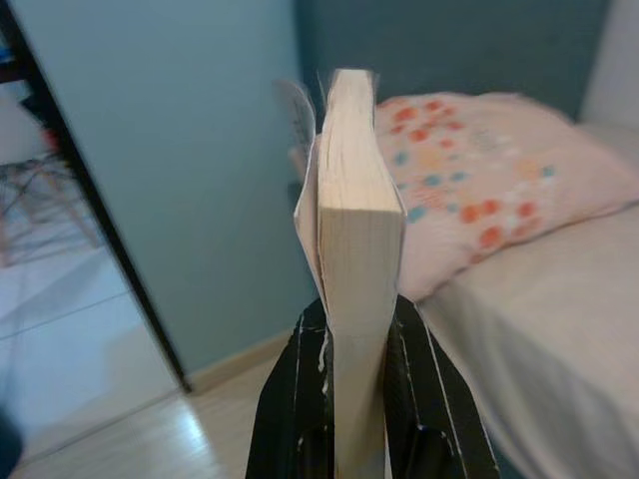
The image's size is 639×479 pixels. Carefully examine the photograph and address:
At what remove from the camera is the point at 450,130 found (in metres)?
0.78

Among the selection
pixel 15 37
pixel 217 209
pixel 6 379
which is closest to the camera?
pixel 15 37

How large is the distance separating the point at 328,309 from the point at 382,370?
0.059 feet

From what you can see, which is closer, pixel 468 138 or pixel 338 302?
pixel 338 302

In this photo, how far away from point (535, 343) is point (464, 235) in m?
0.19

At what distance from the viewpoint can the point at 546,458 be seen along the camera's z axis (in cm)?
57.0

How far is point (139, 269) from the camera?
864 millimetres

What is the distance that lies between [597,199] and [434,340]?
2.933ft

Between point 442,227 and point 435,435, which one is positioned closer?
point 435,435

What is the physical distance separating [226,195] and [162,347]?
417 mm

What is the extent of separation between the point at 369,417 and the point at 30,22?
2.495ft

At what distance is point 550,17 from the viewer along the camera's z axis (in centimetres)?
95.7

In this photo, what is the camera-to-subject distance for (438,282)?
2.174 ft

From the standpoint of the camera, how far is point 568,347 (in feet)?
1.79

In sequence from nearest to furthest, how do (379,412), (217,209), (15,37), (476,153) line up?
(379,412) < (15,37) < (476,153) < (217,209)

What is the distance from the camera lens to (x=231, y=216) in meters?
0.90

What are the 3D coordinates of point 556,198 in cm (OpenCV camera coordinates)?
(42.4, -7.7, 74.5)

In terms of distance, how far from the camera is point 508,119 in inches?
32.64

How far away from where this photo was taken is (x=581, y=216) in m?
0.80

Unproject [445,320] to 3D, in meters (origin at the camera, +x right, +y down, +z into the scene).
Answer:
(0.208, 0.139, 0.703)

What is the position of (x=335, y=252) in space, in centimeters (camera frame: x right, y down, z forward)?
(0.2, 0.2, 7.6)
